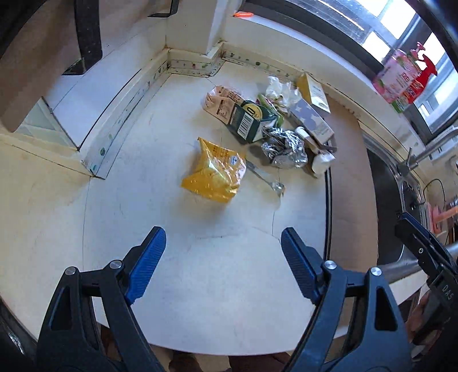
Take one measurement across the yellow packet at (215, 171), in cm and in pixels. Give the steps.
Real size: about 6.3 cm
Edges: (205, 197), (224, 148)
Apparent size = sqrt((224 - 205)^2 + (197 - 148)^2) = 53 px
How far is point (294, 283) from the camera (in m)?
0.197
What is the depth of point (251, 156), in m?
0.252
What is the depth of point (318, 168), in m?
0.250
